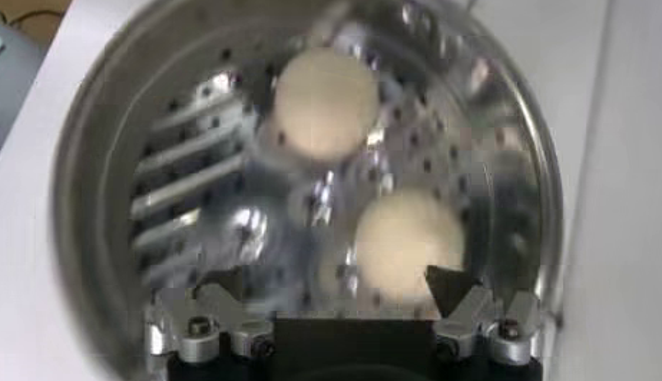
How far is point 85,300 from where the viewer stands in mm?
236

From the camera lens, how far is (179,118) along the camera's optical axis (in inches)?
12.64

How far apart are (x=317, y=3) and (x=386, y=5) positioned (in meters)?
0.049

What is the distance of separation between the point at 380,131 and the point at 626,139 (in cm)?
34.5

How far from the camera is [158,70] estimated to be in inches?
12.30

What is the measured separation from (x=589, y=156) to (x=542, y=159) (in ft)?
1.072

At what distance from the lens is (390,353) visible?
0.503ft

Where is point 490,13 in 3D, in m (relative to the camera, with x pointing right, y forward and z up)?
(0.194, 0.573, 0.215)

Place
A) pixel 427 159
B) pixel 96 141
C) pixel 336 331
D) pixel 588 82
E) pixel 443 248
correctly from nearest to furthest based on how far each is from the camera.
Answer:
pixel 336 331 < pixel 96 141 < pixel 443 248 < pixel 427 159 < pixel 588 82

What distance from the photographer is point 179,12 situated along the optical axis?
0.273m

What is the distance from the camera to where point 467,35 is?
12.16 inches

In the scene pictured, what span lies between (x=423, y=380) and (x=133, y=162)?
0.243m

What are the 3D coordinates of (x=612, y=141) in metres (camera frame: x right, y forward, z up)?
(0.323, 0.551, 0.057)

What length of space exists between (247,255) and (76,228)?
0.359 feet

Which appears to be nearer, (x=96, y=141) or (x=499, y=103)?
(x=96, y=141)

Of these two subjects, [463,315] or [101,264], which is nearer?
[463,315]

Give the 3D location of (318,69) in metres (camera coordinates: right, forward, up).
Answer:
(-0.008, 0.312, 0.081)

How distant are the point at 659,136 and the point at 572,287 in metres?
0.183

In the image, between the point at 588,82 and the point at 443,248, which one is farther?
the point at 588,82

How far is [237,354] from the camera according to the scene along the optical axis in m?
0.147

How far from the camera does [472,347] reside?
0.514 feet

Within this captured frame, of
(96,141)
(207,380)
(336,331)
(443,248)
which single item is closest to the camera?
(207,380)

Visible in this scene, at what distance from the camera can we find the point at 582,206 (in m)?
0.560
